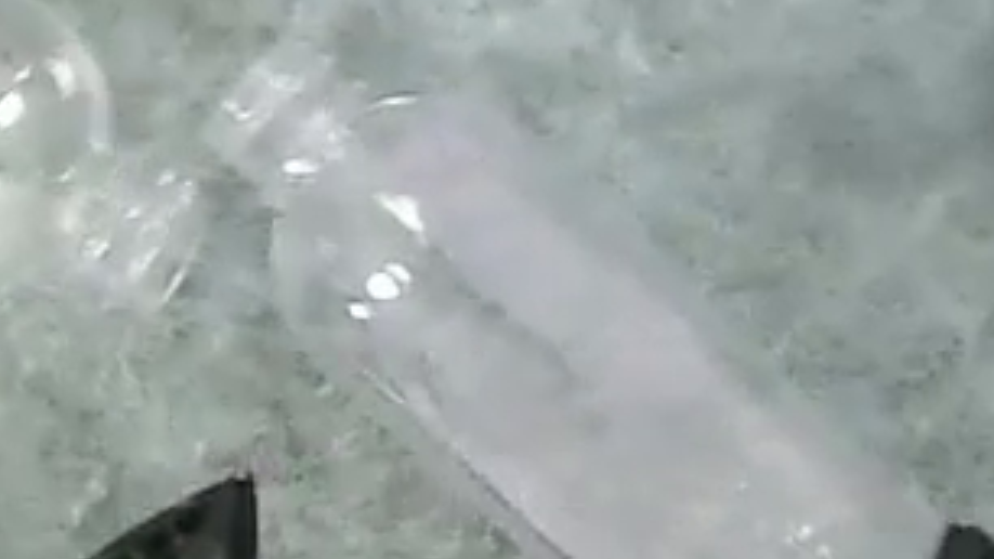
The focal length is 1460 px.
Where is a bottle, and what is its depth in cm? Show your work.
Position in the image: (518, 329)
Endpoints: (465, 492), (665, 270)
Span in the image = √((665 − 465)² + (492 − 270)²) = 299 px
Physical span ≈ 4.6 cm
Distance = focal length × physical span / span in the image = 1460 × 4.6 / 299 = 22.5 cm
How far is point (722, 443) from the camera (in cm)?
21.9
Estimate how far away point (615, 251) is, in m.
0.208
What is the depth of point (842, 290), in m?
0.210
